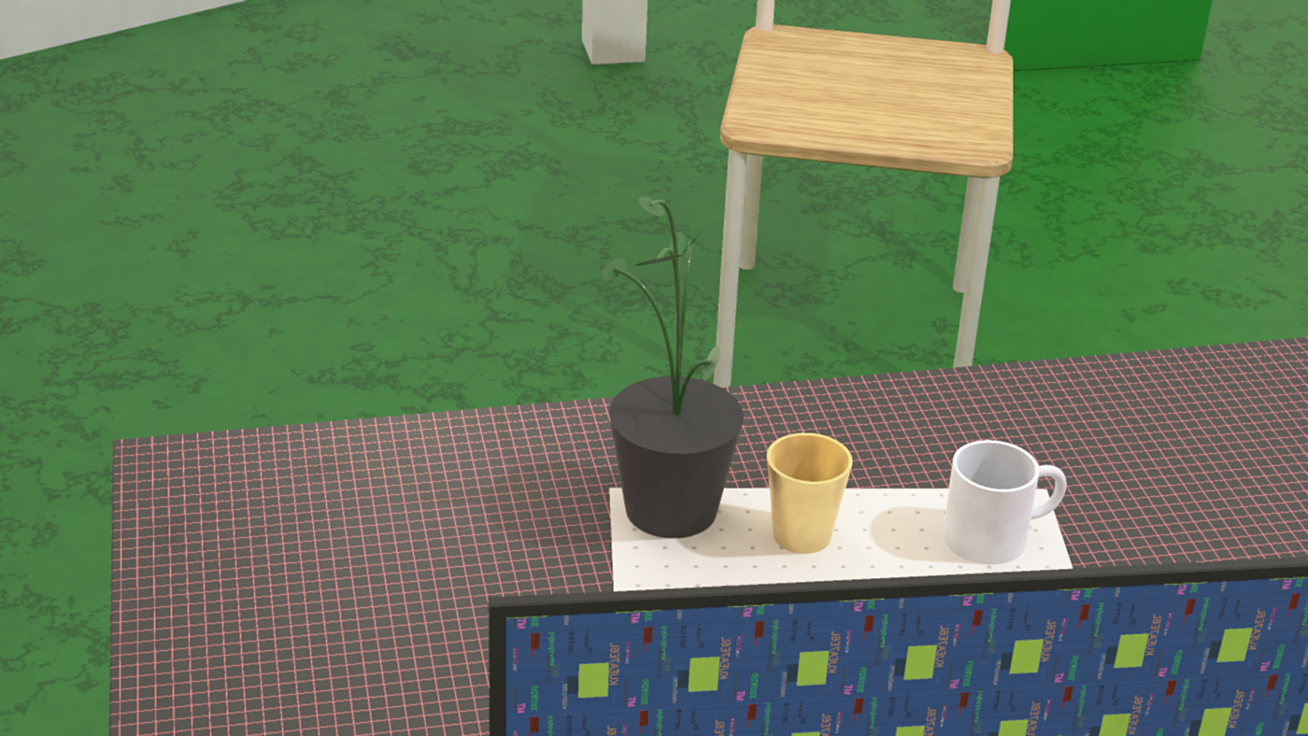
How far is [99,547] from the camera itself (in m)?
2.966

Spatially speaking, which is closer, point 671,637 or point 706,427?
point 671,637

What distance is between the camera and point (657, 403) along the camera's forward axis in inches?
75.41

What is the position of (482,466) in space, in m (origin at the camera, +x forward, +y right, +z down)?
(2.014, -0.167, 0.096)

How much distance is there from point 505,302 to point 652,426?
5.567 feet

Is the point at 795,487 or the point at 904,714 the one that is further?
the point at 795,487

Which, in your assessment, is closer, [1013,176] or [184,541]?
[184,541]

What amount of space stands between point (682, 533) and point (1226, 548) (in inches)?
20.21

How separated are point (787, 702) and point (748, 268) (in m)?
2.541

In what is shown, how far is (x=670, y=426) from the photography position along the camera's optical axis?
6.190ft

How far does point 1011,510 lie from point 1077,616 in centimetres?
73.6

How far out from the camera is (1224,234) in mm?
3846

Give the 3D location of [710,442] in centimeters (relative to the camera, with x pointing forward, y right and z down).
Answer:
(186.9, 5.1, 6.7)

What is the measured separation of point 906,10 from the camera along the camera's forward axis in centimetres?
463.3

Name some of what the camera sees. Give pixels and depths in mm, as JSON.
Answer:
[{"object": "mug", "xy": [994, 501], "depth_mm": 1875}]

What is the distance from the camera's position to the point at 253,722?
171.0 centimetres

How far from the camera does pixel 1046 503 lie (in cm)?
194.6

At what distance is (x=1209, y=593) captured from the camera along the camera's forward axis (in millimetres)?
1155
